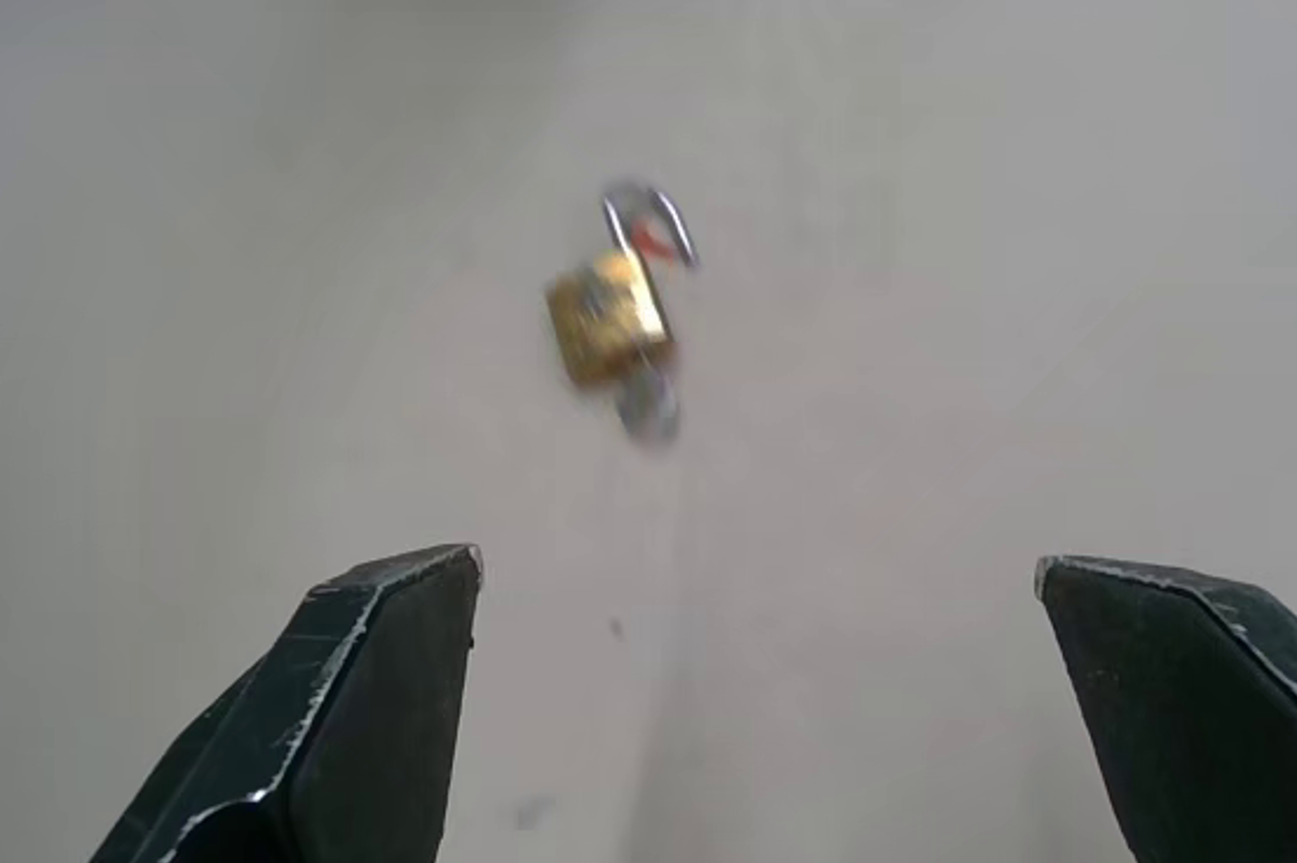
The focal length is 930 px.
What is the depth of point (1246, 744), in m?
0.069
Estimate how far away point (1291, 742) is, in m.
0.064
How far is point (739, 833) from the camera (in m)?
0.161
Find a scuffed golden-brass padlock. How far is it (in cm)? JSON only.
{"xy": [615, 336], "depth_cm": 20.2}
